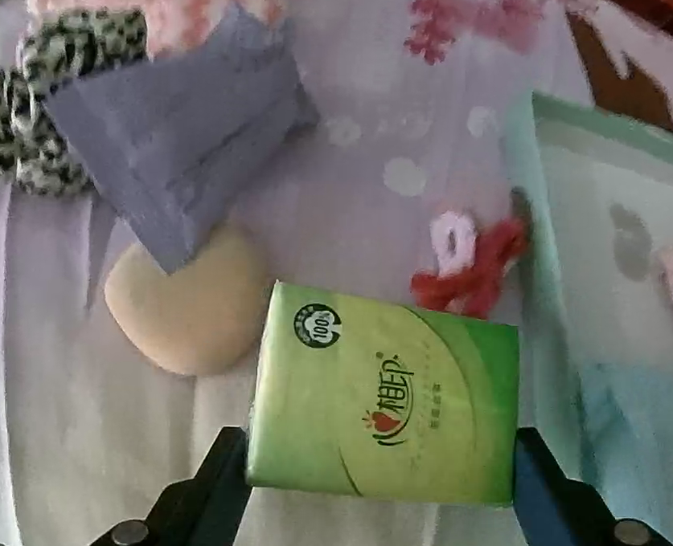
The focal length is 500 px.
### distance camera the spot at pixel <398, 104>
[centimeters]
21.5

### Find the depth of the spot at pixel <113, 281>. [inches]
5.4

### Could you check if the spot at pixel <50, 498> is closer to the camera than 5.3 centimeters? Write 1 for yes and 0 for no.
0

